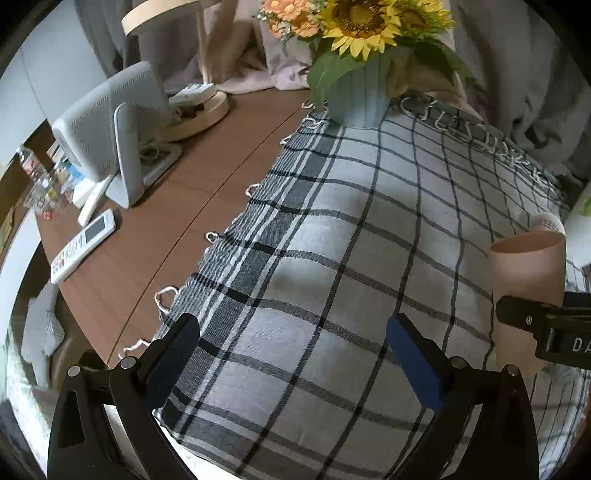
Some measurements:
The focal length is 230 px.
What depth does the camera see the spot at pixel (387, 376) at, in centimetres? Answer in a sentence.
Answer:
The spot at pixel (387, 376) lies at roughly 15.7 centimetres from the camera.
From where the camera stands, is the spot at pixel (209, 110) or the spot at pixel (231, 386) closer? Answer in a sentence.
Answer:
Of the spot at pixel (209, 110) and the spot at pixel (231, 386), nearest the camera position is the spot at pixel (231, 386).
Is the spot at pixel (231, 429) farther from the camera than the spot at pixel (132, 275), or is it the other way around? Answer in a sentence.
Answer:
Measured from the camera, the farther of the spot at pixel (231, 429) and the spot at pixel (132, 275) is the spot at pixel (132, 275).
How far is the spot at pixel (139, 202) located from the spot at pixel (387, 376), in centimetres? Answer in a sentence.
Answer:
The spot at pixel (139, 202) and the spot at pixel (387, 376) are 38.3 centimetres apart.
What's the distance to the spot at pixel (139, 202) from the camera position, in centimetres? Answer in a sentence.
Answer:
The picture puts the spot at pixel (139, 202) at a depth of 28.4 centimetres.
